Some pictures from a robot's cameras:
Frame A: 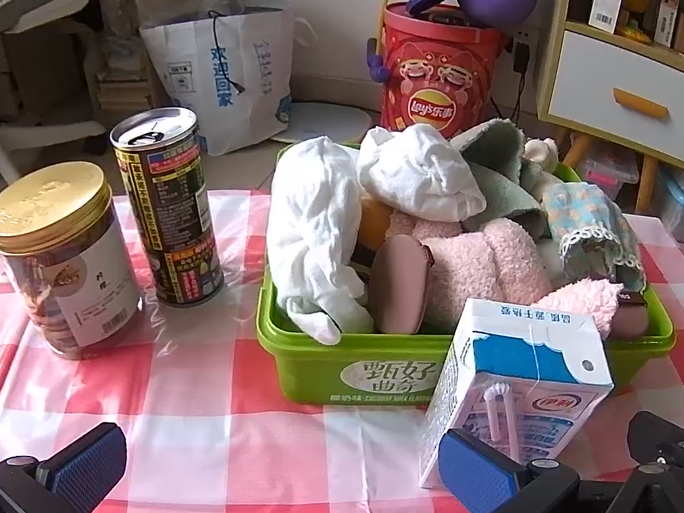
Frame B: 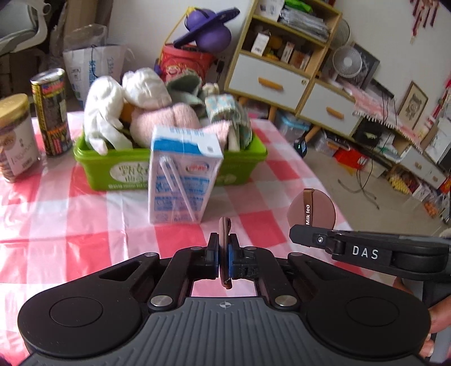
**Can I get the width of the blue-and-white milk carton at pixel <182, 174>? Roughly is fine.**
62 mm

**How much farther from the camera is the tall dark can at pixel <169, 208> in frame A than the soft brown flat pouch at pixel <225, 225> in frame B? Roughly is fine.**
160 mm

